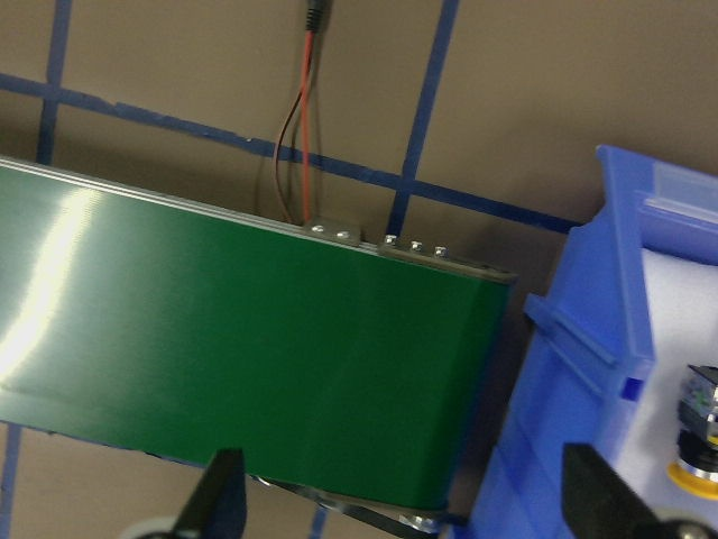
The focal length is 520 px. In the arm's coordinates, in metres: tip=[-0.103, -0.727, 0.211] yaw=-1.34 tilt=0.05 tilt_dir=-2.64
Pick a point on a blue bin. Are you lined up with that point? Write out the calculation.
Blue bin: at (589, 359)
Spot straight below the gripper: (379, 332)
Error right in the picture ≈ 0.105 m
Error up in the picture ≈ -0.007 m
Picture right, in the arm's axes = (cos(yaw), sin(yaw)) = (cos(-1.34), sin(-1.34)) = (0.229, -0.973)
Picture up, in the arm's axes = (-sin(yaw), cos(yaw)) = (0.973, 0.229)
Move = error right · picture right + error up · picture up = 0.105 · (0.229, -0.973) + (-0.007) · (0.973, 0.229) = (0.017, -0.104) m
Goal = tip + move = (-0.103, -0.727) + (0.017, -0.104) = (-0.086, -0.831) m
Distance to move = √(0.017² + (-0.104)²) = 0.105 m
Lined up (within 0.02 m)? 0.105 ≥ 0.02, so no
